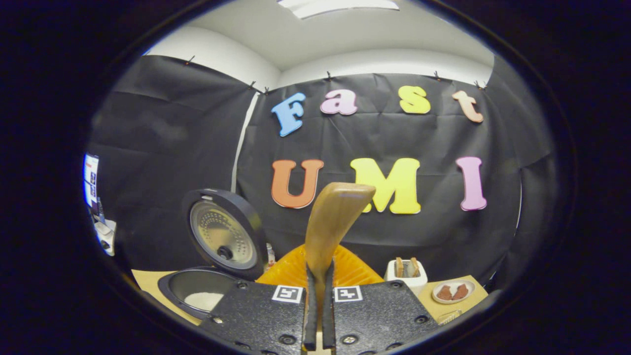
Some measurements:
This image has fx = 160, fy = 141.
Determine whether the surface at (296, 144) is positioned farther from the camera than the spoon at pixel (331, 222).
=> Yes
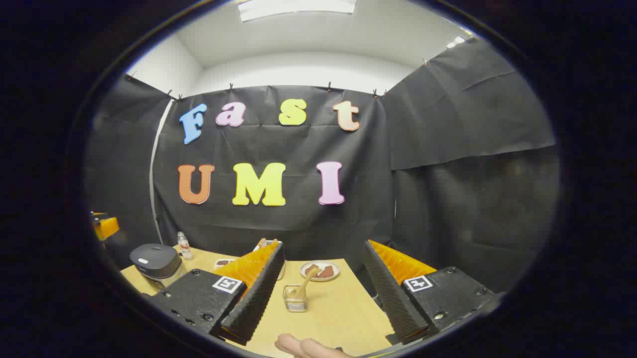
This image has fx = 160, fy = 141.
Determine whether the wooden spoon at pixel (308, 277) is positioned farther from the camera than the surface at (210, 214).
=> No
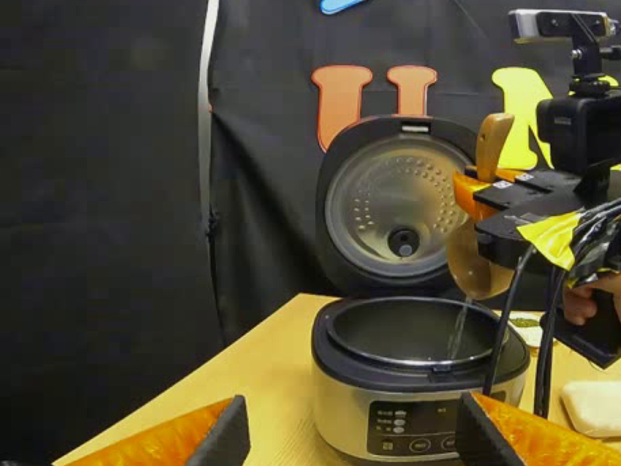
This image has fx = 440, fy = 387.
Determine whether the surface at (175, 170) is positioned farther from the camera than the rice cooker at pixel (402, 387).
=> Yes
